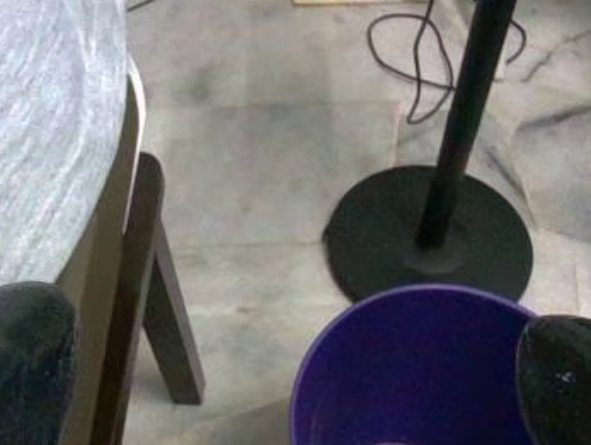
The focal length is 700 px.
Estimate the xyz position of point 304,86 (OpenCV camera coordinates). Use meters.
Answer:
(0.011, -0.221, 1.171)

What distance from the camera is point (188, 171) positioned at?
1.058 meters

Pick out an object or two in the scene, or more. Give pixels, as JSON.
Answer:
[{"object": "bin", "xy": [385, 375]}]

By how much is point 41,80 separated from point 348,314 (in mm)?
418

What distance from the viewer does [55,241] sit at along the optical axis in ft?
0.771

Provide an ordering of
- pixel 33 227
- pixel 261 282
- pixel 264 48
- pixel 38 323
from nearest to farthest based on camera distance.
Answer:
pixel 38 323 < pixel 33 227 < pixel 261 282 < pixel 264 48

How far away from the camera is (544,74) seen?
1204 millimetres

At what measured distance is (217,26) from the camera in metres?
1.247

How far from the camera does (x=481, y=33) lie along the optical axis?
724 millimetres

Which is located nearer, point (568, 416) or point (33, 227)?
point (568, 416)

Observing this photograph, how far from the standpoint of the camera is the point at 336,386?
0.685m

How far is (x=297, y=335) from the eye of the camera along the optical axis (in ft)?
3.007

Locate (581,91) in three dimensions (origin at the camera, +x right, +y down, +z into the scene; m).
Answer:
(0.464, -0.211, 1.186)

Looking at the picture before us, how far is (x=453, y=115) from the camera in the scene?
0.814 meters

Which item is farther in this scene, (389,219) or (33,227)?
(389,219)

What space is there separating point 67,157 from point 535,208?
0.910 meters

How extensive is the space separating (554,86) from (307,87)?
0.405 m

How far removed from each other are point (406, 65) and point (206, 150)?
374mm
